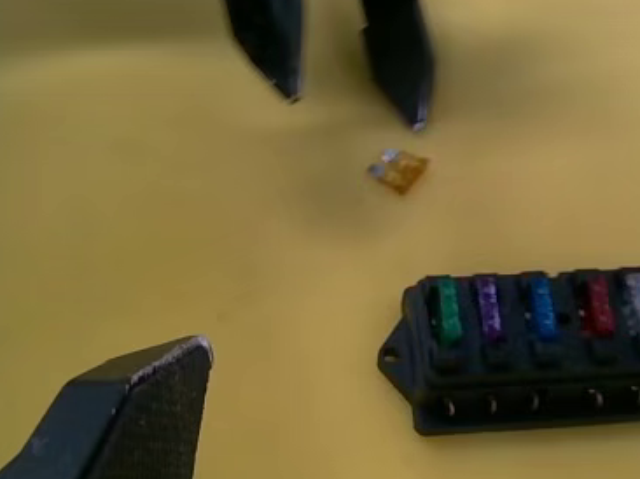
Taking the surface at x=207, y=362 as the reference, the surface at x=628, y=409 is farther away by 97 mm.
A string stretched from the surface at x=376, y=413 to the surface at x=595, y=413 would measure 70 mm.
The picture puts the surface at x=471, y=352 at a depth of 197 mm.
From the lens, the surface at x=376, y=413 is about 218 mm away.
